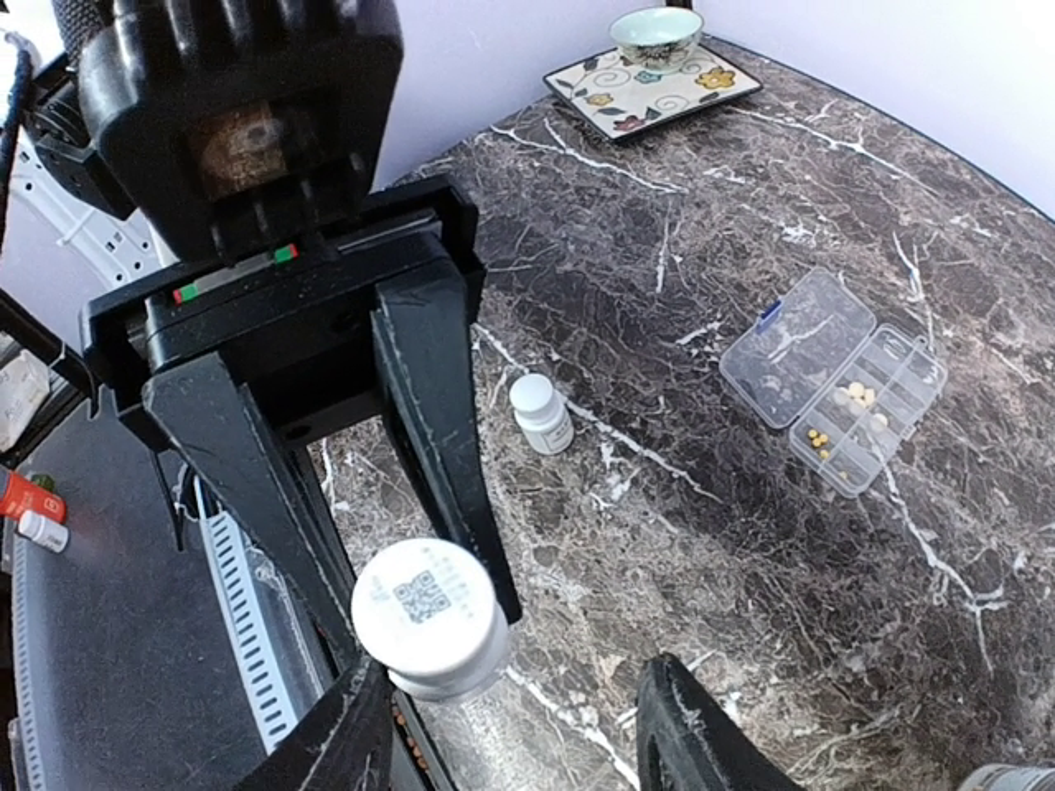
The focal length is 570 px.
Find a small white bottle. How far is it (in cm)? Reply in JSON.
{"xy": [539, 411], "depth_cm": 35.5}
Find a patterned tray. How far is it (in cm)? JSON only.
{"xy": [620, 98], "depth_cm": 60.6}
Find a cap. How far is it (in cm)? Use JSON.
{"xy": [426, 613], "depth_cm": 9.1}
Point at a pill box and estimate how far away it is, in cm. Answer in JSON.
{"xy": [815, 345], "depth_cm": 38.2}
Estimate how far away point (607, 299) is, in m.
0.462
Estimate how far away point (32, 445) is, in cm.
64.5
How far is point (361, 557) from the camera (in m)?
0.401
